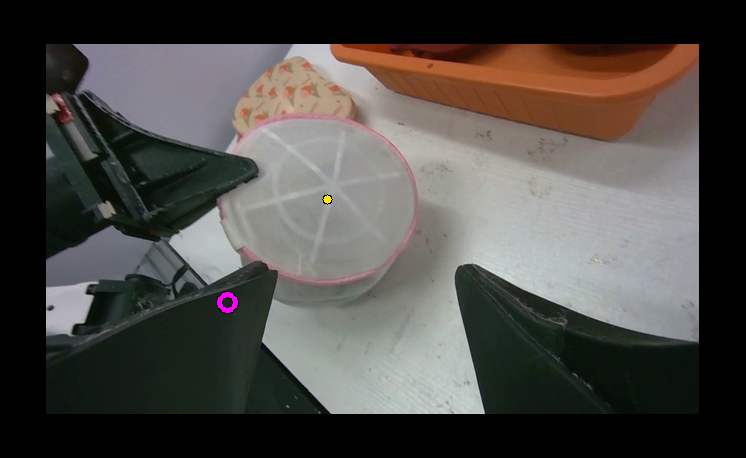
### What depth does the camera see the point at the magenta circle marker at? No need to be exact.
103 mm

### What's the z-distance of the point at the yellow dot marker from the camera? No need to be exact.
266 mm

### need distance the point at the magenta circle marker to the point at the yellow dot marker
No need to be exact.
170 mm

